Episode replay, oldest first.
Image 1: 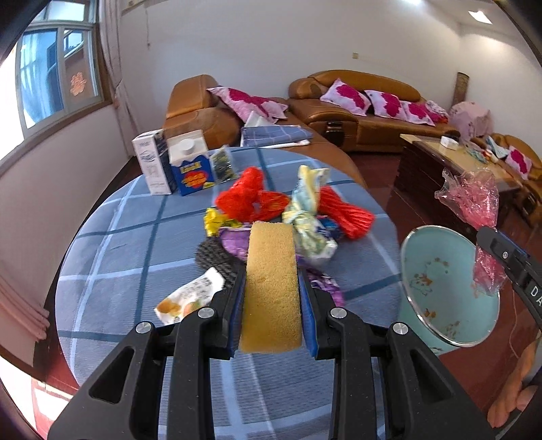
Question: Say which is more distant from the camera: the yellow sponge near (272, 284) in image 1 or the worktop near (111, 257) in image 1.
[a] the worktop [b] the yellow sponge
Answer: [a] the worktop

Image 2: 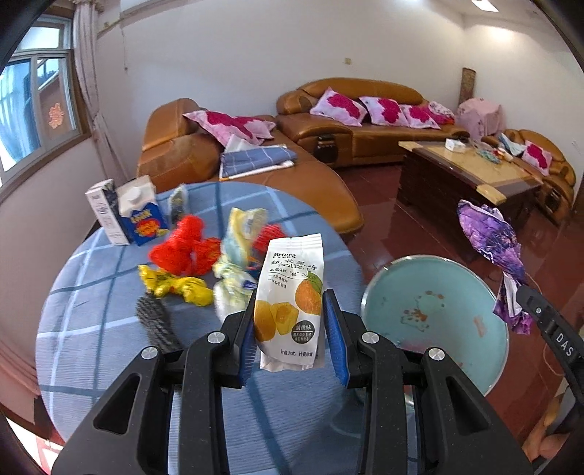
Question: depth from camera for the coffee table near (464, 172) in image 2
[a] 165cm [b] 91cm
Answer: [b] 91cm

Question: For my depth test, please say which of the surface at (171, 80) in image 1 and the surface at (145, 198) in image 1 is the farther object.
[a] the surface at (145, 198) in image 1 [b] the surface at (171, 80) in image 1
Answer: [b] the surface at (171, 80) in image 1

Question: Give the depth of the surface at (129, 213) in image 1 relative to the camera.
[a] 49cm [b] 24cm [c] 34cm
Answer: [c] 34cm

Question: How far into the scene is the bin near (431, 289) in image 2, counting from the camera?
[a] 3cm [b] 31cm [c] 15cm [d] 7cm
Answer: [b] 31cm

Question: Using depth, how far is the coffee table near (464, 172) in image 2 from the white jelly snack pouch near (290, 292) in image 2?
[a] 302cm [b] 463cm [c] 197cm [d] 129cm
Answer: [d] 129cm

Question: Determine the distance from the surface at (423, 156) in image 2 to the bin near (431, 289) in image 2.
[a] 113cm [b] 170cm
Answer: [a] 113cm

